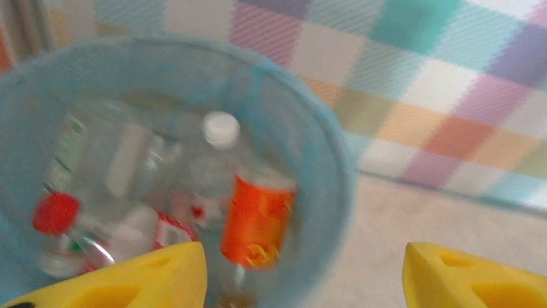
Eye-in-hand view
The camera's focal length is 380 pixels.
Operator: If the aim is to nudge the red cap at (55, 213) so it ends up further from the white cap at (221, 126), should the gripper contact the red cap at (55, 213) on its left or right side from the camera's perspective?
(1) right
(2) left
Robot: (1)
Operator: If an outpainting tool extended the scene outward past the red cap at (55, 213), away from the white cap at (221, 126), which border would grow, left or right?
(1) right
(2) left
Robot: (2)
